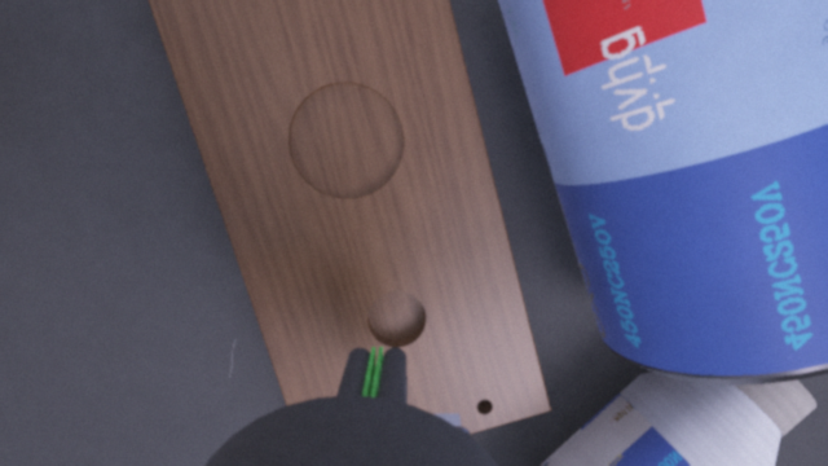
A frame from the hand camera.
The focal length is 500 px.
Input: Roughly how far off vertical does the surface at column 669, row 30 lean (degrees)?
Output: 57°
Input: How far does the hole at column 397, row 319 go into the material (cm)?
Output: 0.7 cm
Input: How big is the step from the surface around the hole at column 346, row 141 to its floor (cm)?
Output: 0.3 cm
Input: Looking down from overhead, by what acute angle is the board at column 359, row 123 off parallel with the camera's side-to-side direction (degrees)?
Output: 75°
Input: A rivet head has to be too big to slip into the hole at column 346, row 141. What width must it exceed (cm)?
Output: 3.5 cm
